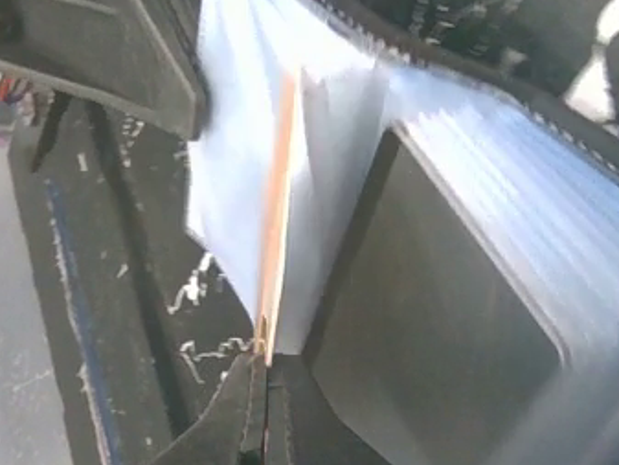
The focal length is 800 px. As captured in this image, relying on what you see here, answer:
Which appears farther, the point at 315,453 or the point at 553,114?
the point at 553,114

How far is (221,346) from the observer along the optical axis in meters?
0.274

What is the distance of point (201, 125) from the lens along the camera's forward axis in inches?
7.44

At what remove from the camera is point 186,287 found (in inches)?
11.63

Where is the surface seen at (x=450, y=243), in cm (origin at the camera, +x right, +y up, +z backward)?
(2.4, -0.2, -13.5)

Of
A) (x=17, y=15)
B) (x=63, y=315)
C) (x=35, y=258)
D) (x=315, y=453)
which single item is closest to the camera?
(x=315, y=453)

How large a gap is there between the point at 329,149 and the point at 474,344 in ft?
0.149

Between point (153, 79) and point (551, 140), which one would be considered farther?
point (153, 79)

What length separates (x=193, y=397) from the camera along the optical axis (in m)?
0.293

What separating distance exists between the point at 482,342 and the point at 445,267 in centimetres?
1.4

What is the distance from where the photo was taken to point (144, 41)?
0.190 metres

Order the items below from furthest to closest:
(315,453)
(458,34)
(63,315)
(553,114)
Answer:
(63,315) → (458,34) → (553,114) → (315,453)

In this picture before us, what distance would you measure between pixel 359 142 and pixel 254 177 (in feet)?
0.118

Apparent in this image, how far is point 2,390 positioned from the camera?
21.57 inches

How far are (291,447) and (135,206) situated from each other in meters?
0.257

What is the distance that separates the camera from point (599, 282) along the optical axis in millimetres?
117

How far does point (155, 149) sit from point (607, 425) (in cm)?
23.4

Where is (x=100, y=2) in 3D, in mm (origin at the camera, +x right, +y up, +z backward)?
(-51, 56, -195)

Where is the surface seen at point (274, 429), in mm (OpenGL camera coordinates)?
(-5, -25, -102)

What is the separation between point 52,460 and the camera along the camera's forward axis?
17.68 inches

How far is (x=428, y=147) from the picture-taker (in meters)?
0.140

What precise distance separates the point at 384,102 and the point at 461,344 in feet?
0.150

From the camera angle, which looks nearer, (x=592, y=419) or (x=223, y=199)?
(x=592, y=419)
